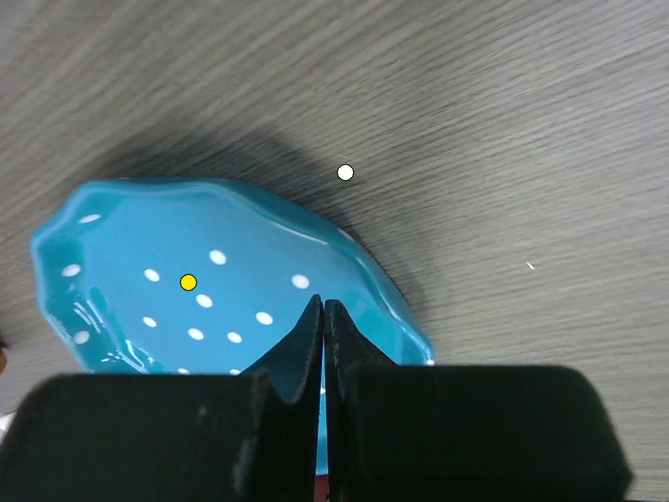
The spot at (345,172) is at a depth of 0.15 m.
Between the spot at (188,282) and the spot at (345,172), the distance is 0.09 m.
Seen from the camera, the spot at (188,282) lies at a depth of 0.19 m.
